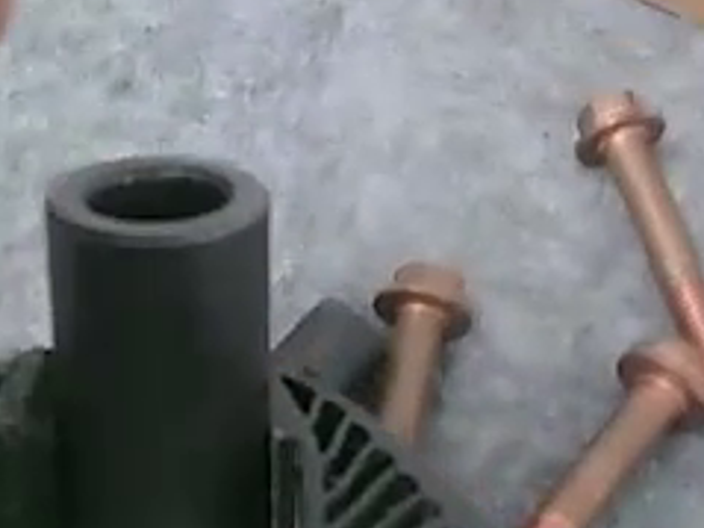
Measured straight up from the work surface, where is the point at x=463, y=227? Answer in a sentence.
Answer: It's 0 mm up.
